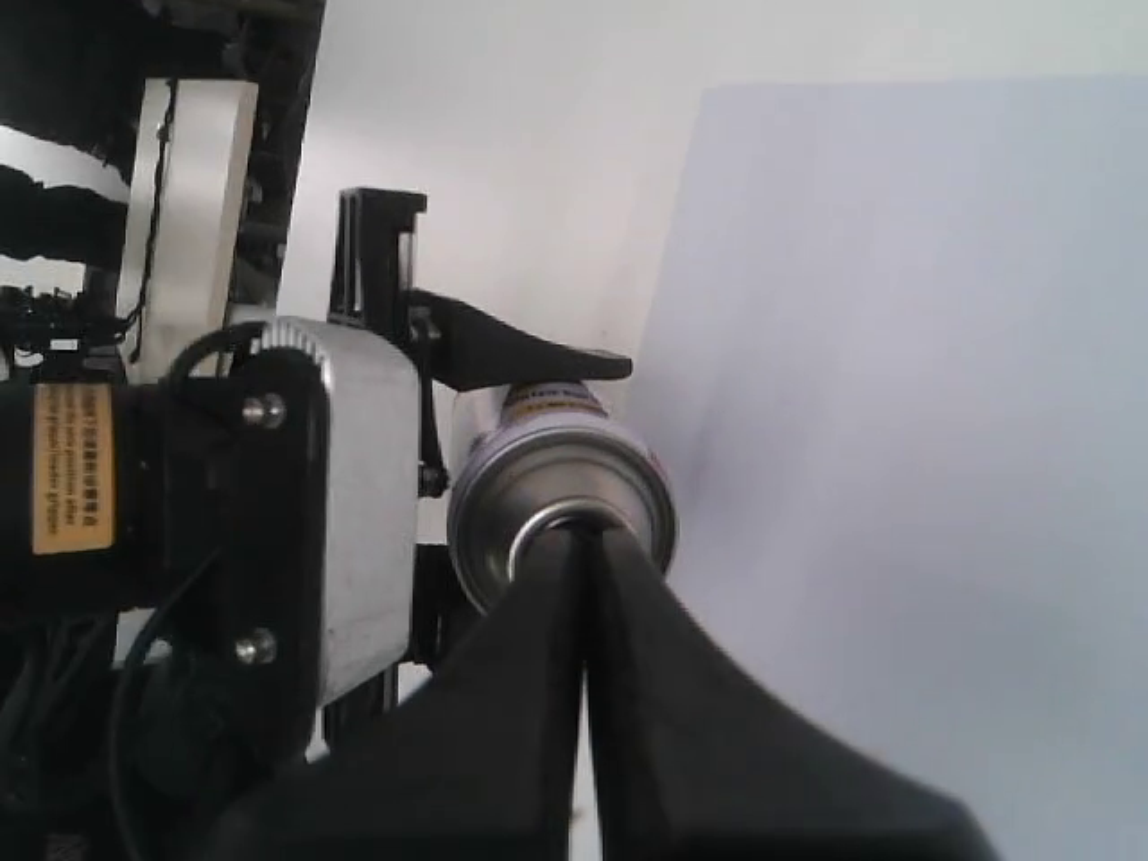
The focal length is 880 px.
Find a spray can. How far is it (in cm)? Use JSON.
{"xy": [544, 461], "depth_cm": 23.5}
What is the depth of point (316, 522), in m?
0.18
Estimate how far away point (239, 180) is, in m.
2.34
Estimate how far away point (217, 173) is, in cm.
235.1
